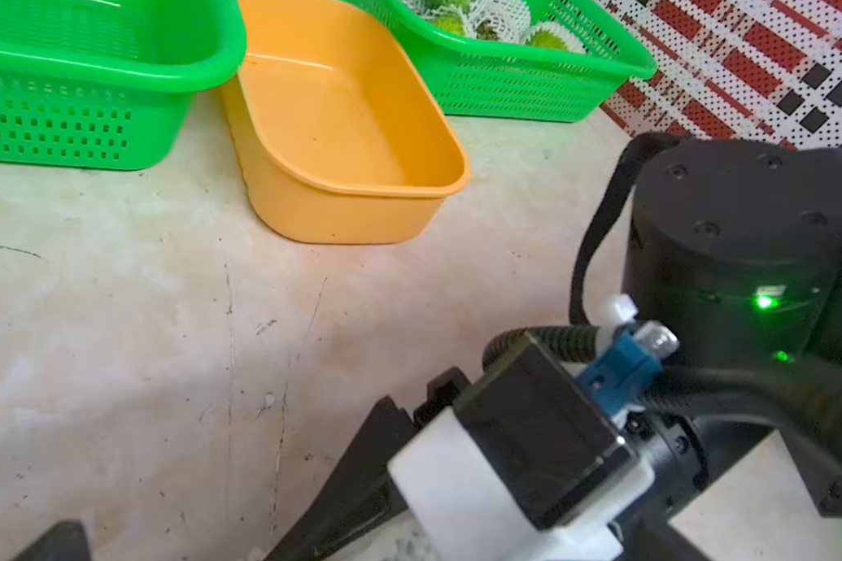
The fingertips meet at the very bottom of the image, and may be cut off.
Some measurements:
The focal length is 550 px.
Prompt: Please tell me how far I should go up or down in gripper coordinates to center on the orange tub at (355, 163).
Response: down: 6.5 cm

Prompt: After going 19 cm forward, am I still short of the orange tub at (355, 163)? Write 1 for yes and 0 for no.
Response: 1

